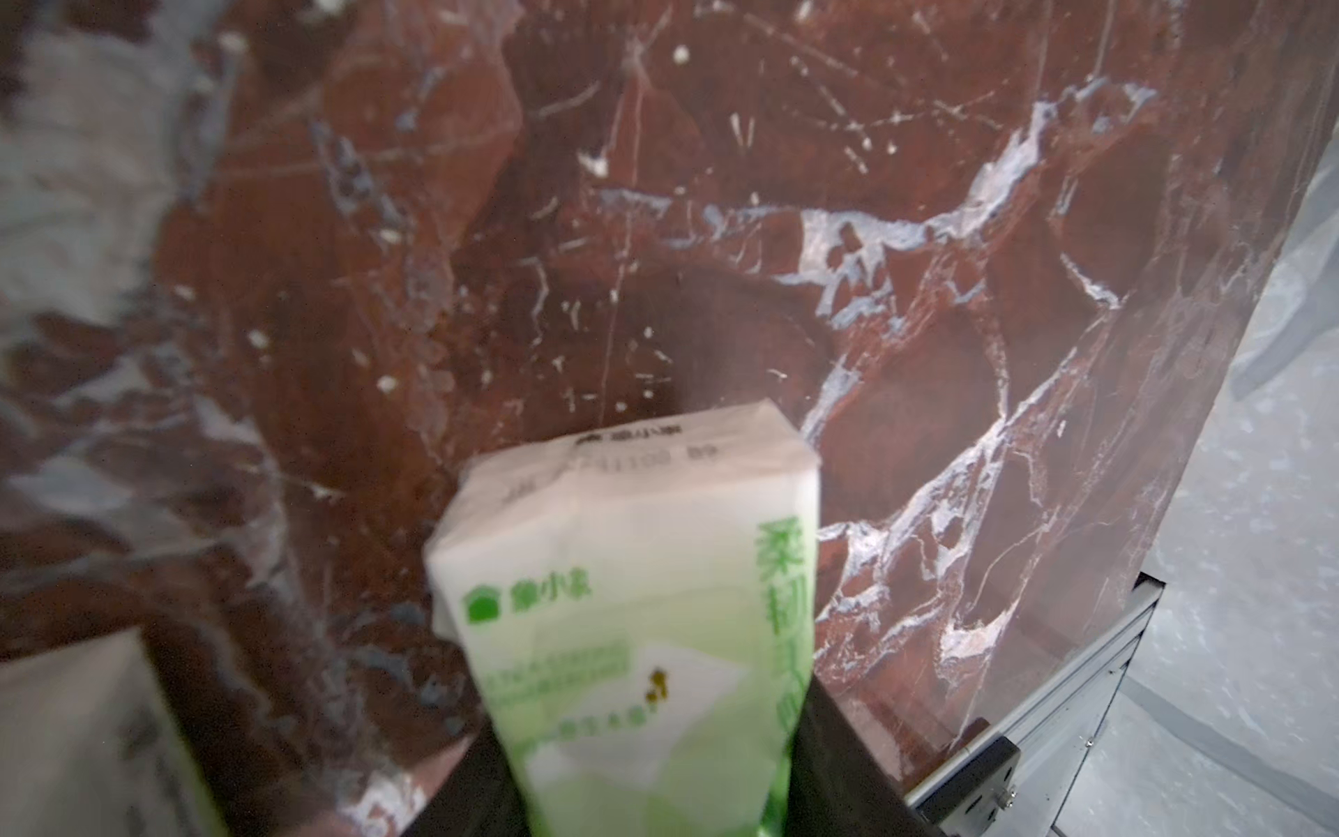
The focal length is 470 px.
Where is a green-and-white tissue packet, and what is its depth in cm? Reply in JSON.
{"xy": [638, 579], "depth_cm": 6.0}
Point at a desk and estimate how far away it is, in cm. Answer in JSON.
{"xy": [724, 217], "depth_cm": 8.5}
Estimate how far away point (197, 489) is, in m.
0.061
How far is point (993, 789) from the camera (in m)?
0.270
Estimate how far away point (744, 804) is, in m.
0.073
